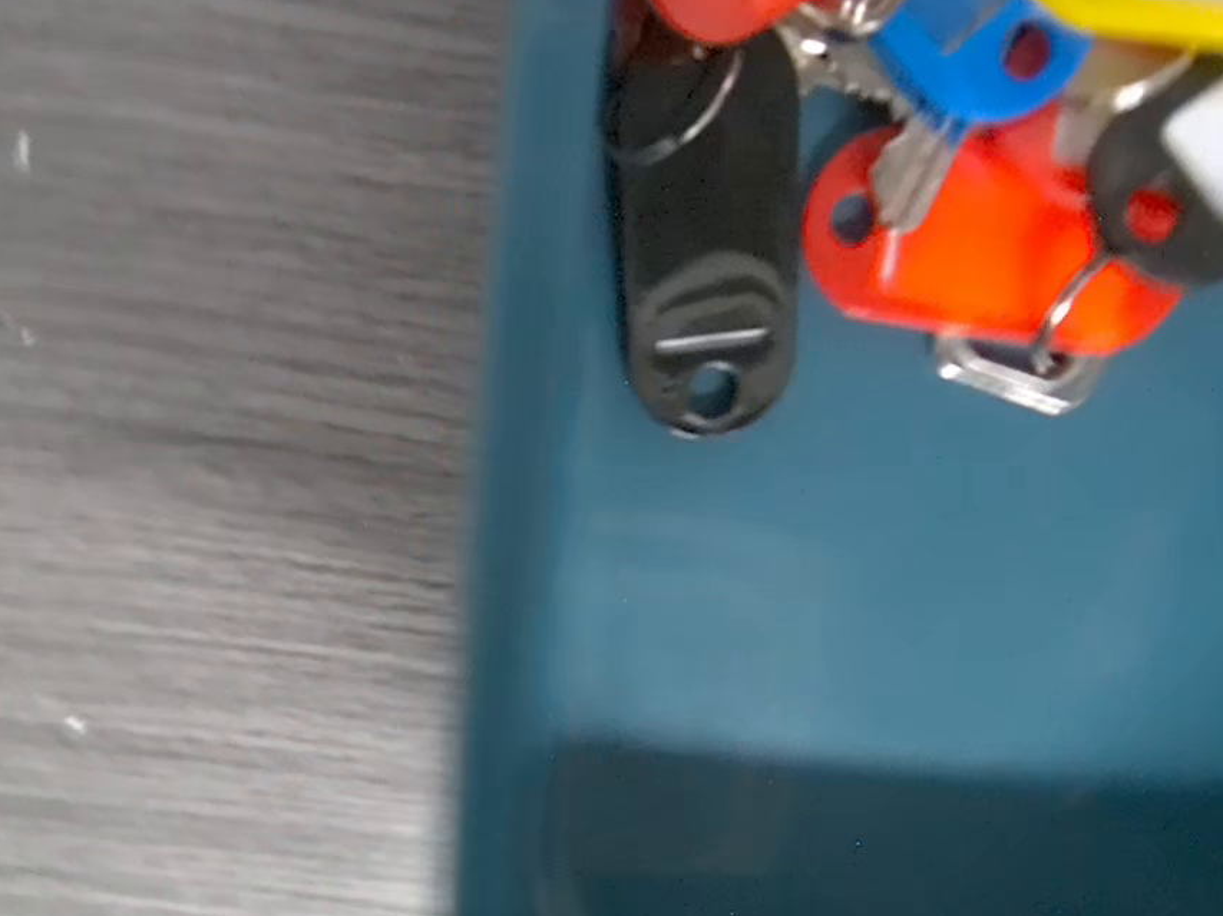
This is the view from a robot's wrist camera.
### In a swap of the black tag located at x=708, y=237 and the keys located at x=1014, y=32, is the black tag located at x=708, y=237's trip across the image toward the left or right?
Right.

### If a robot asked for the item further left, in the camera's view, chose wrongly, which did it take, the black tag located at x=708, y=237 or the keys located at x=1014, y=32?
The keys.

